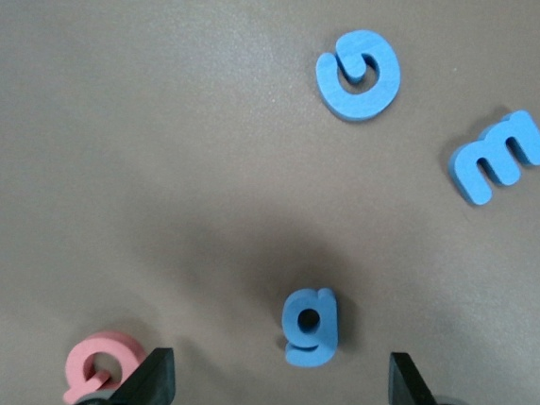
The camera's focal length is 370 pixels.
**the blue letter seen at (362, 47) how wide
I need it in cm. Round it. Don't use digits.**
Three centimetres

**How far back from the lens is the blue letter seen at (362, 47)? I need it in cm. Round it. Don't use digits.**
Fourteen centimetres

